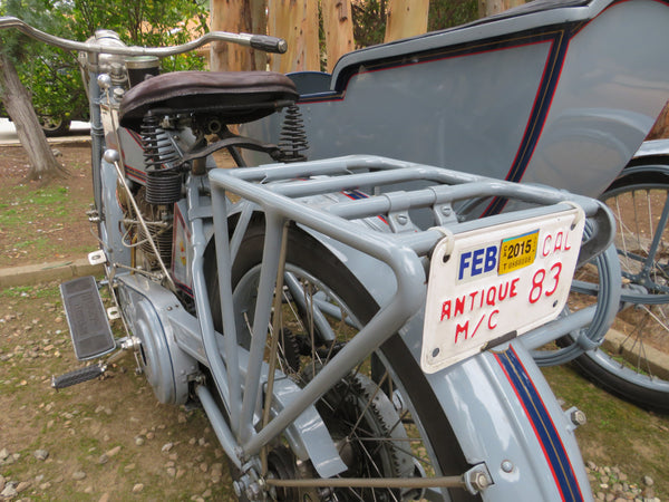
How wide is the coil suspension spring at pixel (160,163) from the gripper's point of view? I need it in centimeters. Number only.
5.2
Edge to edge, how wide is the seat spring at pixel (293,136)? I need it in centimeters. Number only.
4.0
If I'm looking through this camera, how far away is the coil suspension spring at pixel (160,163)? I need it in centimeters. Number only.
87.7
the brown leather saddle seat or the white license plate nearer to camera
white license plate
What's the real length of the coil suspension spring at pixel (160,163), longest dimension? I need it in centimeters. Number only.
14.3
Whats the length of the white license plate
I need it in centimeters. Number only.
19.5
